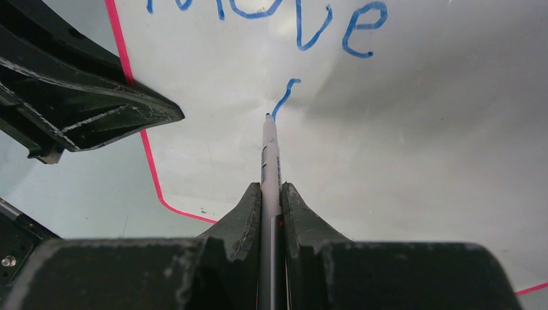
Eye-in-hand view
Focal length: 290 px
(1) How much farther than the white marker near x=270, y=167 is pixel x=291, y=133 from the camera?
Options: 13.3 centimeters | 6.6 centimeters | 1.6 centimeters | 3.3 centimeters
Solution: 6.6 centimeters
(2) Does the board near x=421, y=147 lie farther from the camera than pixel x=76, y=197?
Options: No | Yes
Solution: No
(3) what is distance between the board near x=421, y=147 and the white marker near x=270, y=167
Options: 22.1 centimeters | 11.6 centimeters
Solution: 11.6 centimeters
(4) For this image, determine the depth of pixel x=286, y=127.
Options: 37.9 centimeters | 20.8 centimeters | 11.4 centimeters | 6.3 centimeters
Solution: 20.8 centimeters
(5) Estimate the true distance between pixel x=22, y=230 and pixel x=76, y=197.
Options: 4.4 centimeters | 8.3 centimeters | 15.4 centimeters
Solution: 8.3 centimeters
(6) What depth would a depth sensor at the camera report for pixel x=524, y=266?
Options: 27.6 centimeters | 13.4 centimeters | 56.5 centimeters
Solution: 27.6 centimeters
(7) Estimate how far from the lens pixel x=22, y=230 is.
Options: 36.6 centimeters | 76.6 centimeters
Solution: 36.6 centimeters
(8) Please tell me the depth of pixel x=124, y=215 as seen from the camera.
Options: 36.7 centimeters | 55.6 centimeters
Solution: 36.7 centimeters
